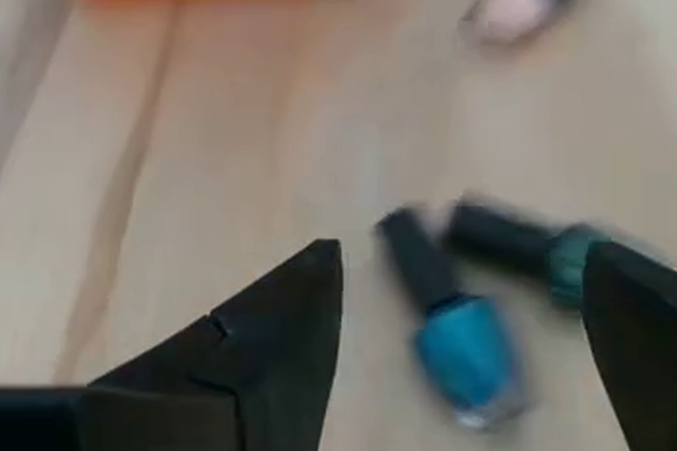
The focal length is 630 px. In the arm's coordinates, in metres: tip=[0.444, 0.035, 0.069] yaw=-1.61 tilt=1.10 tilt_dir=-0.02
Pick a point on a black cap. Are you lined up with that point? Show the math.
Black cap: pixel (423, 266)
Going straight down, the gripper lands at: (451, 384)
Offset right in the picture ≈ -0.006 m
Offset up in the picture ≈ 0.032 m
Picture right, in the arm's axes = (cos(yaw), sin(yaw)) = (cos(-1.61), sin(-1.61)) = (-0.039, -0.999)
Picture up, in the arm's axes = (-sin(yaw), cos(yaw)) = (0.999, -0.039)
Move = offset right × picture right + offset up × picture up = -0.006 × (-0.039, -0.999) + 0.032 × (0.999, -0.039) = (0.032, 0.005) m
New position = tip + move = (0.444, 0.035) + (0.032, 0.005) = (0.476, 0.040) m
Distance to move = √(0.032² + 0.005²) = 0.032 m
Lined up (within 0.02 m)? 0.032 ≥ 0.02, so no
